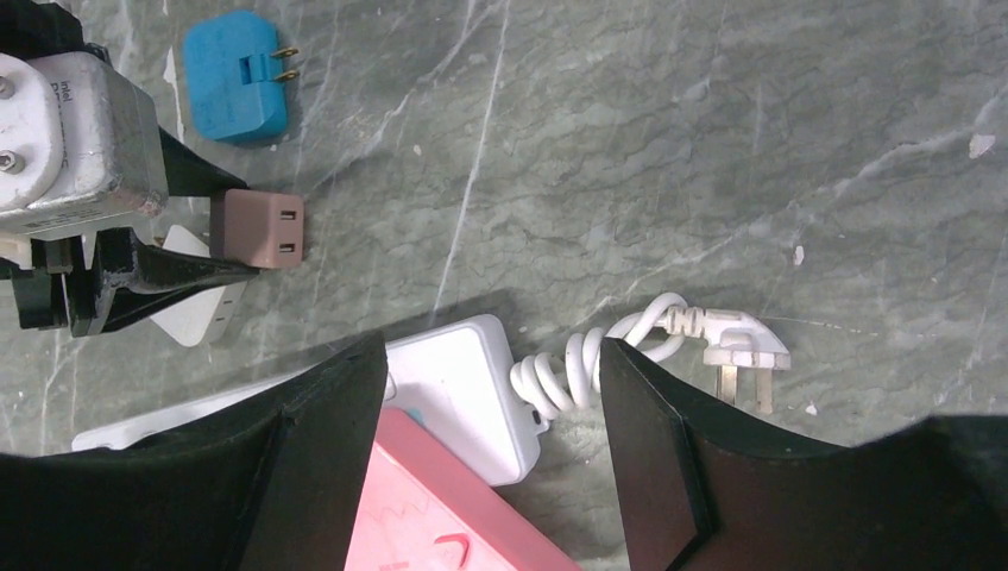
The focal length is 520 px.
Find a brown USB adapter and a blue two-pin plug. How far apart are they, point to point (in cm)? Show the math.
Brown USB adapter: pixel (257, 219), depth ≈ 27.6 cm
Blue two-pin plug: pixel (232, 54), depth ≈ 28.1 cm
Gap across the image ≈ 9.3 cm
Depth gap = 28.1 − 27.6 = 0.5 cm
Straight-line distance = √(gap across the image² + depth gap²) = √(9.3² + 0.5²) = 9.3 cm
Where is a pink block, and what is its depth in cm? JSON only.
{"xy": [435, 522], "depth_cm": 21.7}
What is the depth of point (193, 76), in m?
0.290
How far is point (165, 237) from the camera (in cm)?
32.8
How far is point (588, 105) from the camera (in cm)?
24.2
